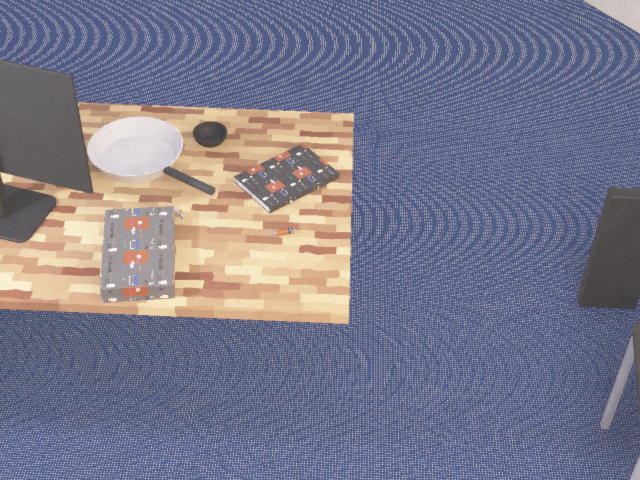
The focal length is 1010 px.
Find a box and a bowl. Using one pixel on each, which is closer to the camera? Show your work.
Box: at (138, 254), depth ~ 227.8 cm
Bowl: at (210, 134), depth ~ 266.0 cm
Depths: 227.8 < 266.0
Closer: box
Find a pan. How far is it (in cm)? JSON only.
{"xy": [140, 151], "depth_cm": 260.6}
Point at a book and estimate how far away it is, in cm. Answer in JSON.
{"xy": [286, 178], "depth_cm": 252.2}
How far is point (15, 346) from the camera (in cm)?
325.9
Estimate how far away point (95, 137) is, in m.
2.59
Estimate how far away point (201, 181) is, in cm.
243.1
